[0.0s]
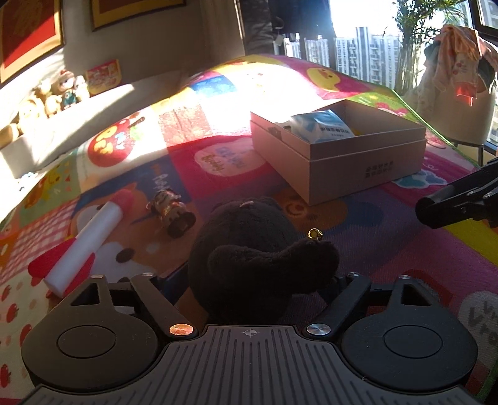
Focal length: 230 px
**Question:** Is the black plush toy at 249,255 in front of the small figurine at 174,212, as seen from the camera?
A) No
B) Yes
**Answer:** B

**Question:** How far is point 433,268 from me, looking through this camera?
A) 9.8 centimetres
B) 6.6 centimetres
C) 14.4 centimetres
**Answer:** C

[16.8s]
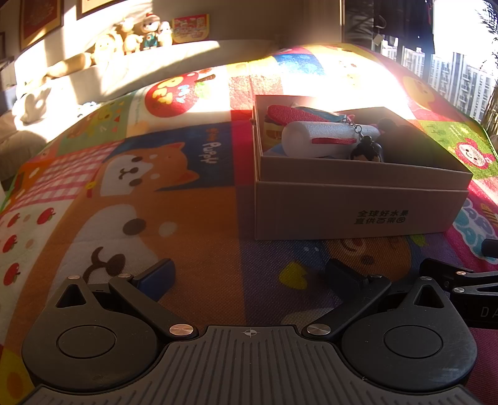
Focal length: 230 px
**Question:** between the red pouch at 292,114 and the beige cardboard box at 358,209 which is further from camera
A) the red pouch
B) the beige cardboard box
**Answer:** A

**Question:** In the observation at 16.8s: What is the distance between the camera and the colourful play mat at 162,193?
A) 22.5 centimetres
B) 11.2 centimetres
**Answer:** A

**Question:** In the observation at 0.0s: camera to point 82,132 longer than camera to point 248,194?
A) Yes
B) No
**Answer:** A

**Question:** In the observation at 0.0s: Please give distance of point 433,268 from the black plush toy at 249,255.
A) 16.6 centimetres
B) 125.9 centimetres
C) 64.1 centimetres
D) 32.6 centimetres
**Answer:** A

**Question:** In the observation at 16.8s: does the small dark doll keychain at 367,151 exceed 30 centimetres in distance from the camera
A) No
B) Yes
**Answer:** A

